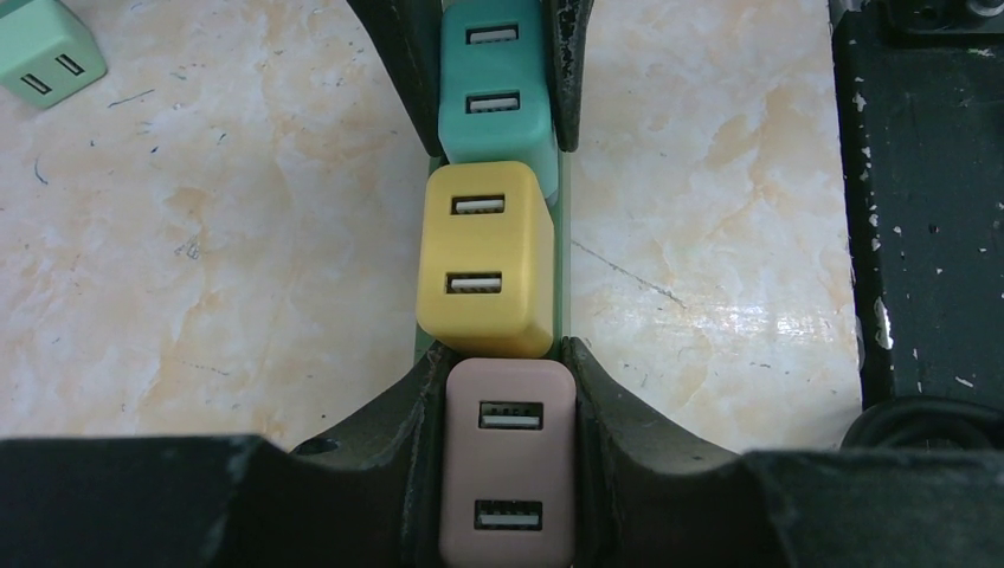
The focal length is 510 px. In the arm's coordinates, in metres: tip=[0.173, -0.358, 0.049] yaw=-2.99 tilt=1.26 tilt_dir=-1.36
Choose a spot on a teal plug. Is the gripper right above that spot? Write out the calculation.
Teal plug: at (496, 129)
Where the gripper would land: (510, 350)
Gap right in the image ≈ 0.006 m (measured in the arm's xy plane; from this camera angle, the point appears left of the landing spot)
Gap up in the image ≈ 0.037 m
Image right, in the arm's axes = (cos(yaw), sin(yaw)) = (cos(-2.99), sin(-2.99)) = (-0.989, -0.151)
Image up, in the arm's axes = (-sin(yaw), cos(yaw)) = (0.151, -0.989)
Move = gap right × image right + gap up × image up = 0.006 × (-0.989, -0.151) + 0.037 × (0.151, -0.989) = (0.000, -0.037) m
Goal = tip + move = (0.173, -0.358) + (0.000, -0.037) = (0.173, -0.395) m
Distance to move = √(0.000² + (-0.037)²) = 0.037 m
Lined up (within 0.02 m)? 0.037 ≥ 0.02, so no
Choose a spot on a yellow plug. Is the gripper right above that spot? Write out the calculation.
Yellow plug: at (486, 263)
Where the gripper would land: (510, 350)
Gap right in the image ≈ 0.003 m
Gap up in the image ≈ 0.006 m
Image right, in the arm's axes = (cos(yaw), sin(yaw)) = (cos(-2.99), sin(-2.99)) = (-0.989, -0.151)
Image up, in the arm's axes = (-sin(yaw), cos(yaw)) = (0.151, -0.989)
Move = gap right × image right + gap up × image up = 0.003 × (-0.989, -0.151) + 0.006 × (0.151, -0.989) = (-0.002, -0.006) m
Goal = tip + move = (0.173, -0.358) + (-0.002, -0.006) = (0.171, -0.364) m
Distance to move = √((-0.002)² + (-0.006)²) = 0.006 m
Lined up (within 0.02 m)? 0.006 < 0.02, so yes
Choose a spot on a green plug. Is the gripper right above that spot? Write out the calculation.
Green plug: at (50, 56)
Where the gripper would land: (510, 350)
Gap right in the image ≈ -0.225 m
Gap up in the image ≈ 0.153 m
Image right, in the arm's axes = (cos(yaw), sin(yaw)) = (cos(-2.99), sin(-2.99)) = (-0.989, -0.151)
Image up, in the arm's axes = (-sin(yaw), cos(yaw)) = (0.151, -0.989)
Move = gap right × image right + gap up × image up = -0.225 × (-0.989, -0.151) + 0.153 × (0.151, -0.989) = (0.246, -0.117) m
Goal = tip + move = (0.173, -0.358) + (0.246, -0.117) = (0.419, -0.475) m
Distance to move = √(0.246² + (-0.117)²) = 0.272 m
Lined up (within 0.02 m)? 0.272 ≥ 0.02, so no
